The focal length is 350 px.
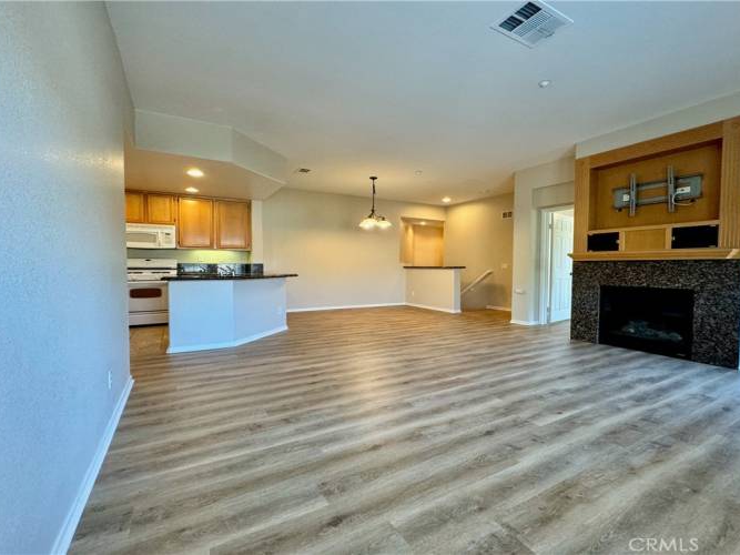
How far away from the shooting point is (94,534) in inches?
57.8

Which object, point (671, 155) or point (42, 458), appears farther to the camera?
point (671, 155)

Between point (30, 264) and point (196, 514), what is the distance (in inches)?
45.4

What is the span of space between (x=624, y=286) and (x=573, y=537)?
163 inches

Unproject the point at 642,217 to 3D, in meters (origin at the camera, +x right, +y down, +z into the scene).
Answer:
(3.53, -0.78, 4.25)

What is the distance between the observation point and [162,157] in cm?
443

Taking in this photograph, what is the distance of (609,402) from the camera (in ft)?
8.61

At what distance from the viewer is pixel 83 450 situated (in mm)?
1720

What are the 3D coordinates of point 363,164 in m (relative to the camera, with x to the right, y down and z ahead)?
(-0.08, -1.93, 6.04)

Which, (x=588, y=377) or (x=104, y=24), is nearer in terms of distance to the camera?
(x=104, y=24)

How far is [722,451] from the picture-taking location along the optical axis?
189 centimetres

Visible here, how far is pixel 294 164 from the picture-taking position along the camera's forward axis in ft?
19.9

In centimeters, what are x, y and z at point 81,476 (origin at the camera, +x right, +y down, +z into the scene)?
(-128, 89, 168)

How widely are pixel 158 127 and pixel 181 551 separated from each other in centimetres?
433

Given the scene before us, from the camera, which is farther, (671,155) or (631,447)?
(671,155)

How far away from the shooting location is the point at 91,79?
6.66 feet

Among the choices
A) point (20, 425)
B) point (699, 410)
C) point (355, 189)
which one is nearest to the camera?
point (20, 425)

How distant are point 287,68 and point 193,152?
1.87 meters

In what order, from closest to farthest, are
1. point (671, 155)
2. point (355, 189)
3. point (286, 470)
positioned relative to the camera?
point (286, 470) → point (671, 155) → point (355, 189)

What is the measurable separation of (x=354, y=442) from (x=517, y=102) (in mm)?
3683

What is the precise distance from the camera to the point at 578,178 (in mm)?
4823

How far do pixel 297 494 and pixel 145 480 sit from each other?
2.58 feet

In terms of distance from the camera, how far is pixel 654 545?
127cm
